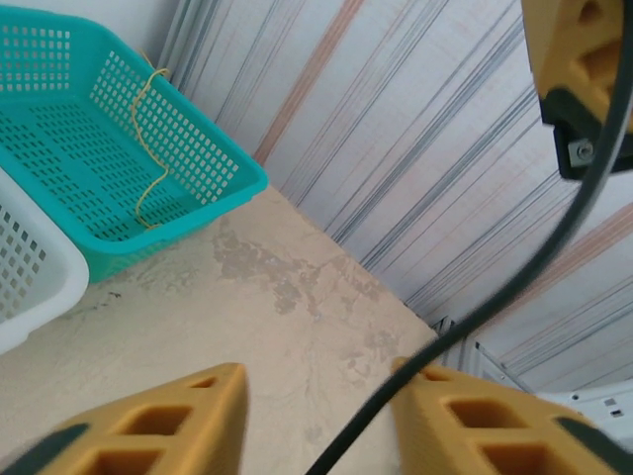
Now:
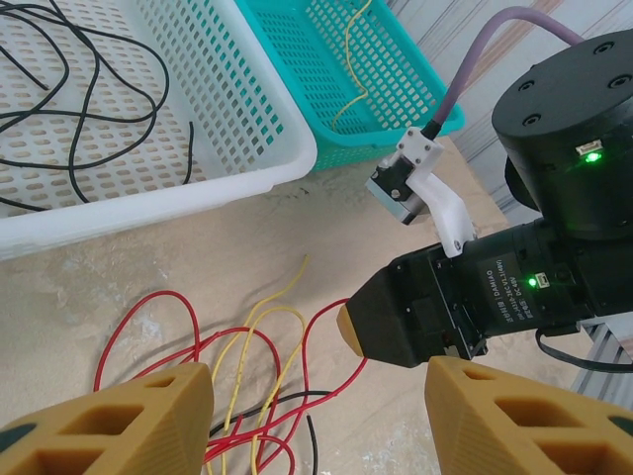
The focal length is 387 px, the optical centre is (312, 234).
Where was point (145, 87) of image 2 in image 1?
out of view
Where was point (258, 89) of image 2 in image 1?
[8, 216]
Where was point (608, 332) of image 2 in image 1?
[452, 322]
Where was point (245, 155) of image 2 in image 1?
[15, 288]
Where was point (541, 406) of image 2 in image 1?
on the gripper
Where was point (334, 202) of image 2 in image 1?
[154, 295]
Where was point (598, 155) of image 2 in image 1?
moved
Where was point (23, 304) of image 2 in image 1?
out of view
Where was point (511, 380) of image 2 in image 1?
on the gripper
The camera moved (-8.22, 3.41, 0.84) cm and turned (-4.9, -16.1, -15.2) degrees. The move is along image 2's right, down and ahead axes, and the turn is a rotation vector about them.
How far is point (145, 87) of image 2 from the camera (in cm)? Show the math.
Match in image 1: out of view, so can't triangulate
Estimated depth: about 37.5 cm
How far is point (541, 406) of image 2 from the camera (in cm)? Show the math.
Match in image 1: it moves with the camera, so can't triangulate
Estimated depth: about 7.0 cm
